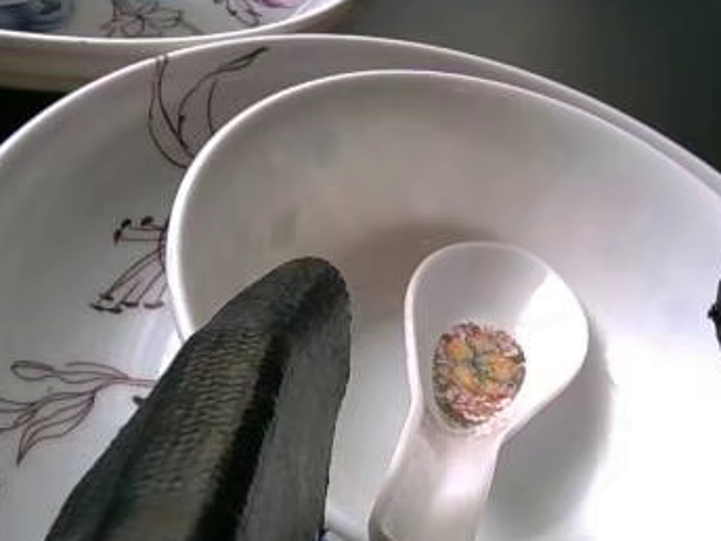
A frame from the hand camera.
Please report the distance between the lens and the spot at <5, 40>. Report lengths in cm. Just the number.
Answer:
20.8
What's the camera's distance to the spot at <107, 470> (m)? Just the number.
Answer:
0.067
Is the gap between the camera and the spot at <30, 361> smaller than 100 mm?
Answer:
no
